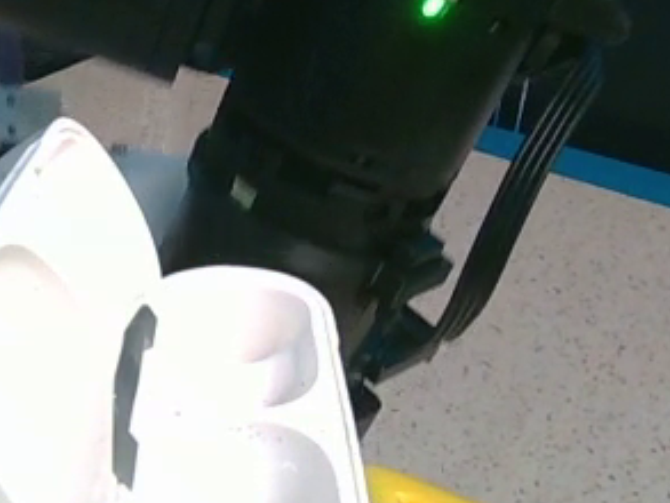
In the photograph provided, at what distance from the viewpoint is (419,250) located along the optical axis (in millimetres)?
202

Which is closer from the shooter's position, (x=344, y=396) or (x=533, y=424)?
(x=344, y=396)

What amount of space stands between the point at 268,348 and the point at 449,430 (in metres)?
0.347

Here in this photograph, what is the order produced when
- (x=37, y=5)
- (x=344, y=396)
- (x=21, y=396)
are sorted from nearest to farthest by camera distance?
(x=21, y=396), (x=344, y=396), (x=37, y=5)

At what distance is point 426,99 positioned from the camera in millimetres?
176

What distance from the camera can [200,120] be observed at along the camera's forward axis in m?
0.701

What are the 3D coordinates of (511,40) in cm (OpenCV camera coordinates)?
(3.4, -4.1, 17.7)

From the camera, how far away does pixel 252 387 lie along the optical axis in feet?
0.294

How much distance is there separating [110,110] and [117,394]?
66.2 cm

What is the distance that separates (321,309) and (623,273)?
0.497 meters

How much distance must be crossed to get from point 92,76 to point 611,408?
513mm

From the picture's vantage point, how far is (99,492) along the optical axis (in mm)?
62

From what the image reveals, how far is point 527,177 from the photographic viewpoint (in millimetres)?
196

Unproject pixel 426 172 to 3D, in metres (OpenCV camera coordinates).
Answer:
(0.018, -0.016, 0.187)

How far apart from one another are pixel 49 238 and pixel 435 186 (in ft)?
0.418

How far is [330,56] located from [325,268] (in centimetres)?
4.6

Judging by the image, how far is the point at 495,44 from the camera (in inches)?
6.86

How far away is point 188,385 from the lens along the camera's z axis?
8.6 cm

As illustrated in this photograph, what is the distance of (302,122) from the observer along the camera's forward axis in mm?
180

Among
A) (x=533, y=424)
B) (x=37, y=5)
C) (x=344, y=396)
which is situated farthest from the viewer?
(x=533, y=424)

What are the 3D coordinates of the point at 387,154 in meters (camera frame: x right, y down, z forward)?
(0.010, -0.020, 0.181)

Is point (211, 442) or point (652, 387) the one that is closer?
point (211, 442)

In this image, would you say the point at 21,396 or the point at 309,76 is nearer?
the point at 21,396
